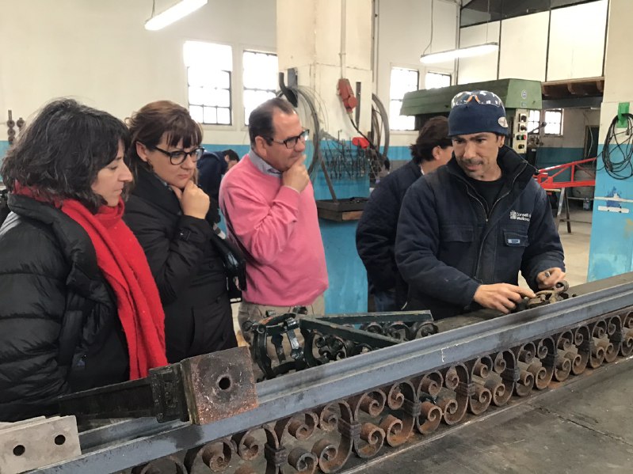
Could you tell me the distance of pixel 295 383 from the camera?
0.75 metres

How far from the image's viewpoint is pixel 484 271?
55.5 inches

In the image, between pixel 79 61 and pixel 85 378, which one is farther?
pixel 79 61

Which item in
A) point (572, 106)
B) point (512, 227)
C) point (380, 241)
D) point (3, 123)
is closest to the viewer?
point (512, 227)

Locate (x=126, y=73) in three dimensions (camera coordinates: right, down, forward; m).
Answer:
(-2.21, -1.90, 6.17)

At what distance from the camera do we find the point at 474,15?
926 centimetres

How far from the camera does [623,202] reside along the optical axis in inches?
154

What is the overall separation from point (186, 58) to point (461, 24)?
17.3 ft

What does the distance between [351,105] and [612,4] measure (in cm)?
223

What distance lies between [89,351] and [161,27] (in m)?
5.59

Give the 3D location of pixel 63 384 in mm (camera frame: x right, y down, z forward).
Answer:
(-448, 263, 943)

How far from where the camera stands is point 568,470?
34.1 inches

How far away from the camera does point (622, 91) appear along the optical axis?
3821 mm

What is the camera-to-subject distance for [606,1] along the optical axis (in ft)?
24.3

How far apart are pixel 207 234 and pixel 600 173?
12.0 ft

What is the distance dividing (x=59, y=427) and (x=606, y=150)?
4217mm

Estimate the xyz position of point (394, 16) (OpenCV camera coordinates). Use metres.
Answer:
(1.24, -3.51, 8.43)

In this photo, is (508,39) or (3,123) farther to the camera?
(508,39)

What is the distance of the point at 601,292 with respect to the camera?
1.25m

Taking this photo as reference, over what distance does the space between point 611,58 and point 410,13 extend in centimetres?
538

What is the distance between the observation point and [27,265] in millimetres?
887

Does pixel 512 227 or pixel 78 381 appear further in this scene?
pixel 512 227

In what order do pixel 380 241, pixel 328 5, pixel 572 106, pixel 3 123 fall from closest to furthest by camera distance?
pixel 380 241 < pixel 328 5 < pixel 3 123 < pixel 572 106
